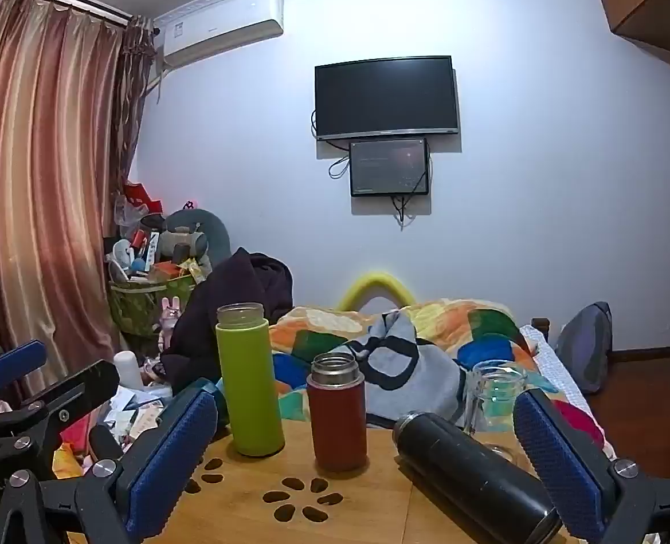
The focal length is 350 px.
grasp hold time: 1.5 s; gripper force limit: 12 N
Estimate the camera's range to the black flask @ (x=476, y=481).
Approximately 0.24 meters.
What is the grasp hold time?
The grasp hold time is 1.5 s.
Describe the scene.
A wooden table with paw-shaped cutouts holds several bottles and a clear glass container, with gripper parts visible at the sides. Behind it is a bed with colourful bedding and some clothes. A screen and an air conditioner are mounted on the pale wall, and a striped curtain hangs on the left.
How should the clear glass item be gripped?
Gently, with light, even pressure
